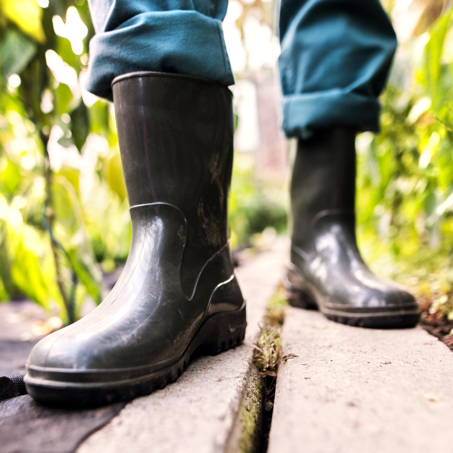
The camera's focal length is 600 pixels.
Query: What is the length of the rolled-up trouser cuff @ (159, 49) at its widest or tallest, whichever is longer? I need it in mm.
Result: Probably 182 millimetres.
Query: what is distance between the lug tread sole @ (145, 383) and the rolled-up trouser cuff @ (159, 49)
I need it in mm.
Result: roughly 432 millimetres
